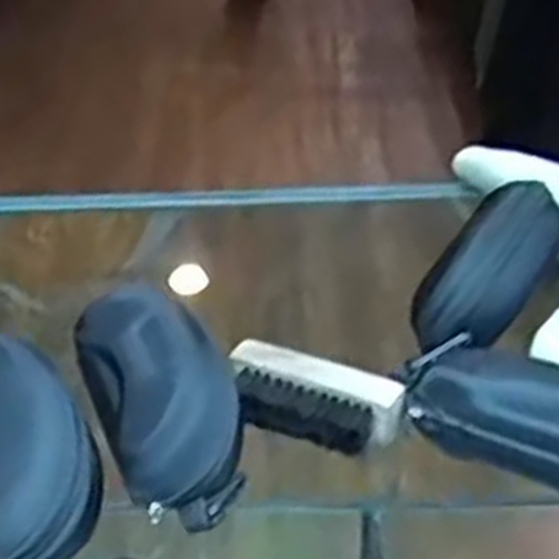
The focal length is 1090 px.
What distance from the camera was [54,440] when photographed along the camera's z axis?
1.697ft

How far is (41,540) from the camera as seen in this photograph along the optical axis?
0.500m

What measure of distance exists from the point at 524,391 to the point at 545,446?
0.130 feet

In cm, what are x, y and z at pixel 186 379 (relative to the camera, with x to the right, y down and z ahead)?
(-4.7, 5.0, 54.8)

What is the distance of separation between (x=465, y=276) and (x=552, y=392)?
0.101m

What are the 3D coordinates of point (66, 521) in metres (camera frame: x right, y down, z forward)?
(-0.102, 0.116, 0.508)

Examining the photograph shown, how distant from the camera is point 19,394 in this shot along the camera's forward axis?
1.772 ft

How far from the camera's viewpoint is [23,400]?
1.762ft

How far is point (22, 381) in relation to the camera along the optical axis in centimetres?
54.8

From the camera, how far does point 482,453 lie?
570 millimetres

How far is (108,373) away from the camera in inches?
23.03

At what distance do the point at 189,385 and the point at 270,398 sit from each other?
63mm

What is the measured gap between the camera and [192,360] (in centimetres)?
55.5

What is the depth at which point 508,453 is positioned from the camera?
0.557m

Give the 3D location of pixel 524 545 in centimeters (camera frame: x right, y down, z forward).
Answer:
(37.0, 40.3, 166.5)
